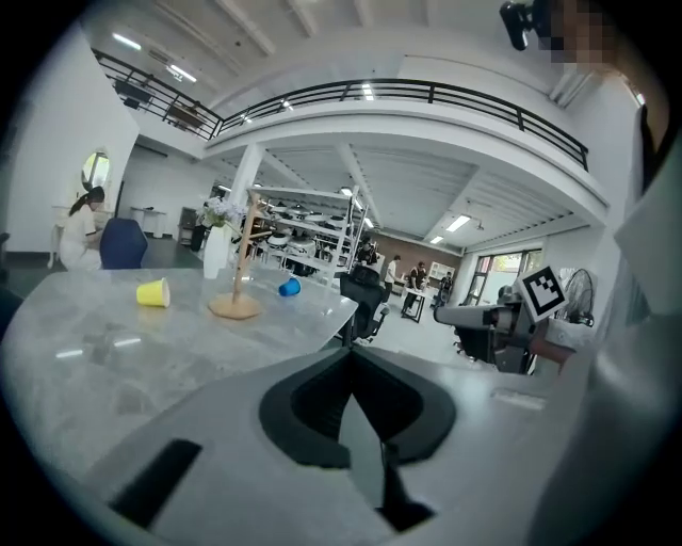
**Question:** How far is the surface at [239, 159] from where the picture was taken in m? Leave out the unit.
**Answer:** 3.41

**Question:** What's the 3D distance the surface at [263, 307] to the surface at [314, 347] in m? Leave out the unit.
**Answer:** 0.24

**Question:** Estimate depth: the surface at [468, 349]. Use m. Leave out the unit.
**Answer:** 0.22

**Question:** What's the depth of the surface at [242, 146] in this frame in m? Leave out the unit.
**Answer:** 2.33

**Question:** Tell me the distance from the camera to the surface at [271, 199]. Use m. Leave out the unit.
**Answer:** 2.97

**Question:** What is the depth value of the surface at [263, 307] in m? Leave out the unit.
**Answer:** 0.50

